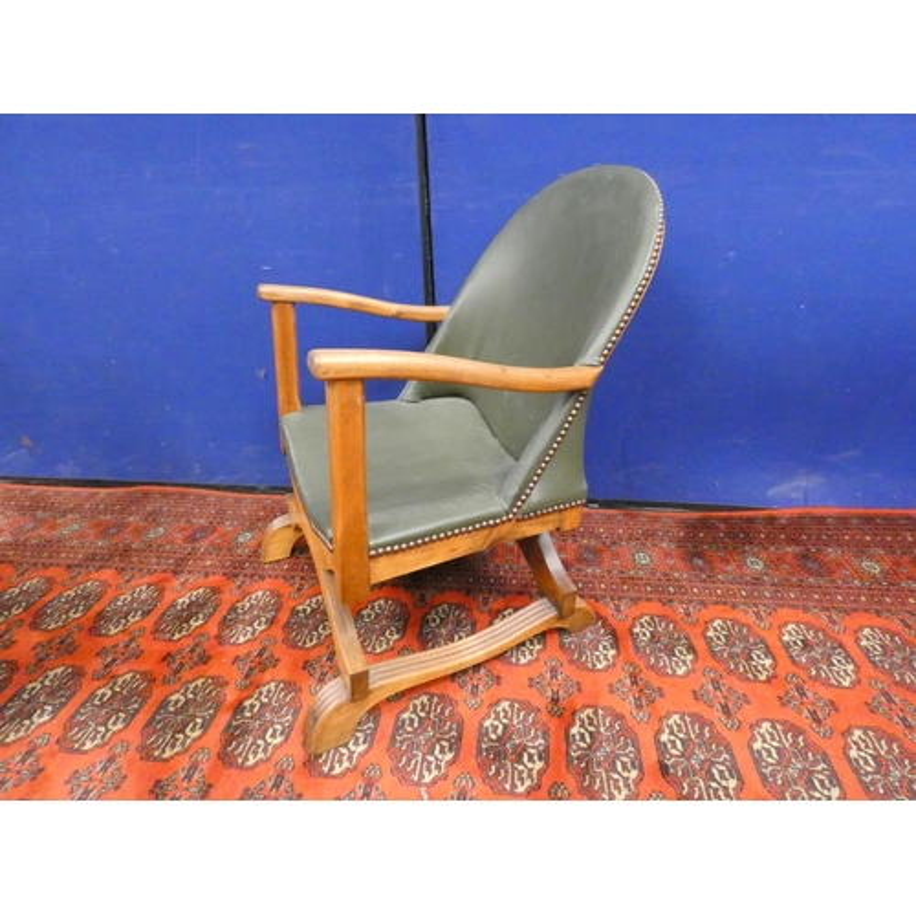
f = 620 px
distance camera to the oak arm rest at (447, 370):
93 centimeters
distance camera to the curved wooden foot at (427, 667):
122 centimeters
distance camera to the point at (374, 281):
172 centimeters
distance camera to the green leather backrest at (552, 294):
121 centimeters
